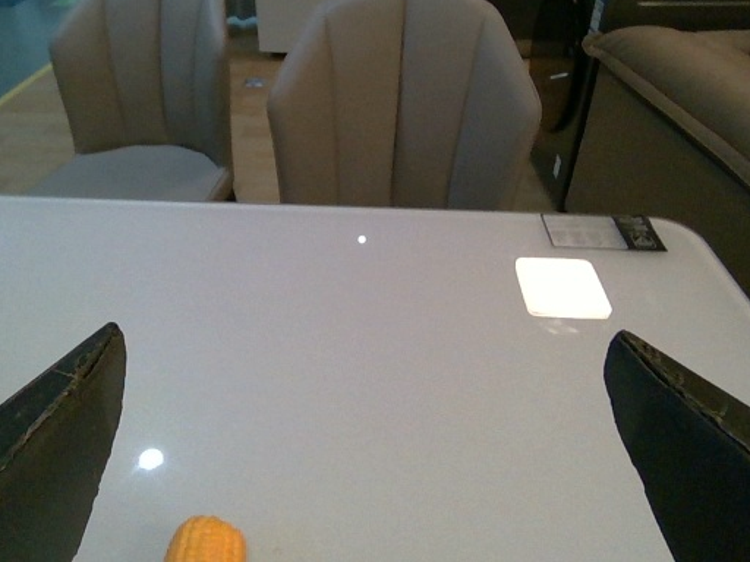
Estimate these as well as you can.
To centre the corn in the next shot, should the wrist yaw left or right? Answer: Left.
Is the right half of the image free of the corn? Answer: Yes.
